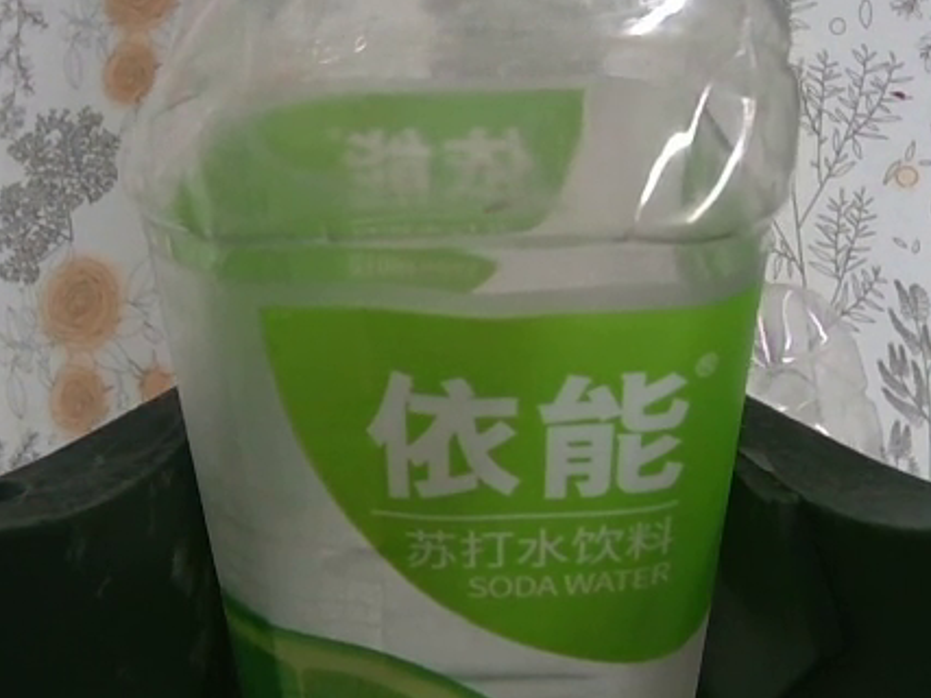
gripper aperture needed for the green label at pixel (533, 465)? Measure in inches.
1.4 inches
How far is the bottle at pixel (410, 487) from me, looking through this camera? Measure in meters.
The bottle at pixel (410, 487) sits about 0.071 meters away.
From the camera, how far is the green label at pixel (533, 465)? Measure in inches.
2.7 inches from the camera.
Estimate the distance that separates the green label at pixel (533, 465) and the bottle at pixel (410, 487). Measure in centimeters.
About 1.0 centimeters.
